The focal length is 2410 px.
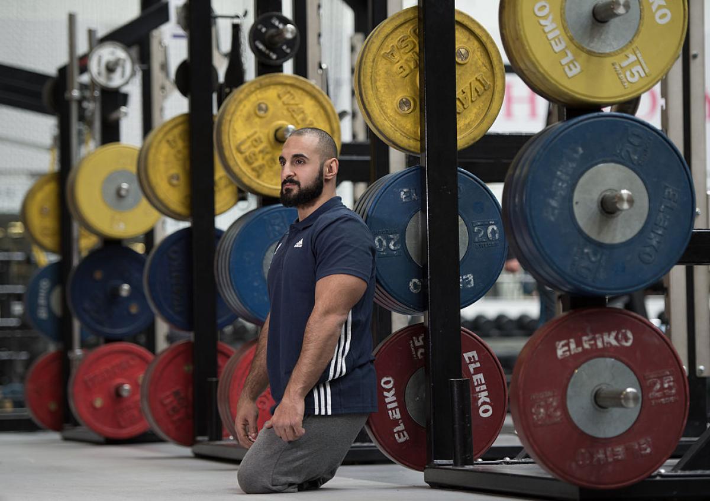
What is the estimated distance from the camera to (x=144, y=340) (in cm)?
1531

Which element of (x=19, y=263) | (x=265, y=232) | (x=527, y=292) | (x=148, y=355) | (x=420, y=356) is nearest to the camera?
(x=420, y=356)

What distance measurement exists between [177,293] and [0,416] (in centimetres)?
598

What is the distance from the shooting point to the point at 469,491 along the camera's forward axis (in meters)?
6.92

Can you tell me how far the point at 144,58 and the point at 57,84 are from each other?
0.90 metres

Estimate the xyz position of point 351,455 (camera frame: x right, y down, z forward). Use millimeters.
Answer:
(-13, 833, 9797)

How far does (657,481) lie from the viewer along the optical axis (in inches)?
243

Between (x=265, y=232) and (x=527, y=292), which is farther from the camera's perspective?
(x=527, y=292)

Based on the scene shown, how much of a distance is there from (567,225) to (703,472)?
2.42ft

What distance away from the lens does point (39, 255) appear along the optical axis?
1897cm

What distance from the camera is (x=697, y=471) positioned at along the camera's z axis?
6.24m

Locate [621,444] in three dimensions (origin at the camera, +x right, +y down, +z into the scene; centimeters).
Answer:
(67, 49, 609)

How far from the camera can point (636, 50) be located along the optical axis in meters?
6.57

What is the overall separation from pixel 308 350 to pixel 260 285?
10.6ft

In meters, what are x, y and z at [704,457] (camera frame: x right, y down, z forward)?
(0.91, 0.54, 6.27)

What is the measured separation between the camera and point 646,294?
42.5 feet

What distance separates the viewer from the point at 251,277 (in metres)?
9.95

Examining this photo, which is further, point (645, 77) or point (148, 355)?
point (148, 355)

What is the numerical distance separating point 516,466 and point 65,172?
8.89 metres

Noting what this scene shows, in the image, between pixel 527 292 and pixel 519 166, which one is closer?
pixel 519 166

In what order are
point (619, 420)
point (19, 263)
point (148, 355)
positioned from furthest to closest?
point (19, 263), point (148, 355), point (619, 420)

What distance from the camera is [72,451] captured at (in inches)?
499

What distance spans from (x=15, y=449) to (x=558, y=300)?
513 cm
